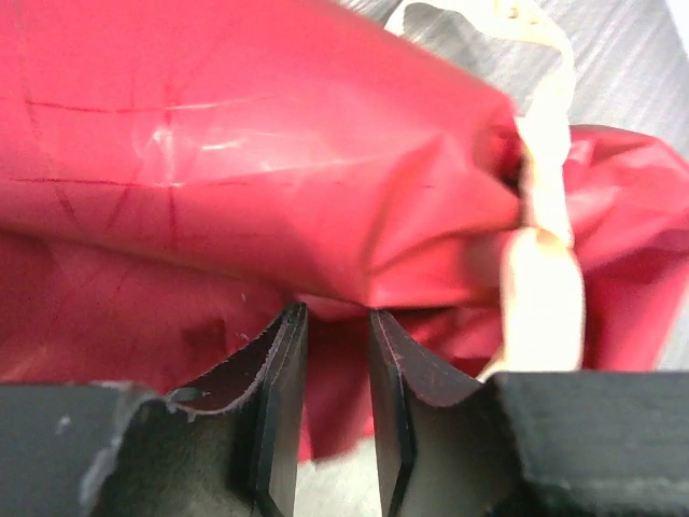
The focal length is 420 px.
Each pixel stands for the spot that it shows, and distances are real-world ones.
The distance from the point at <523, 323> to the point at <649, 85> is 28.5 cm.
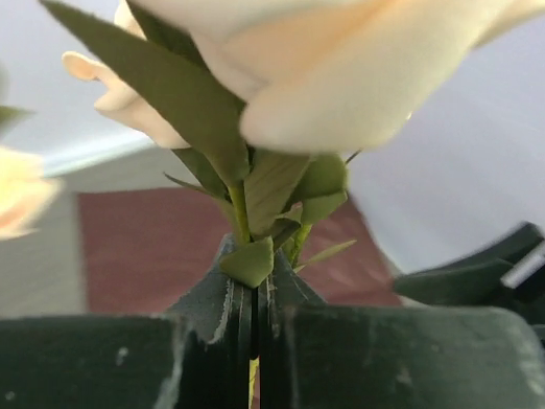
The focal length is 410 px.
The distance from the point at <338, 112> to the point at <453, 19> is 2.2 cm.
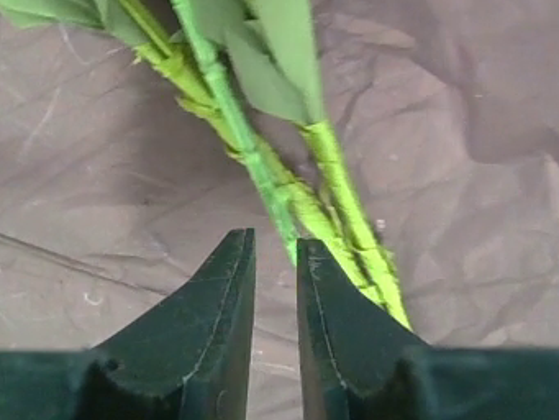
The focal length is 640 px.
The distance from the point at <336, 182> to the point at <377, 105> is 2.6 cm.
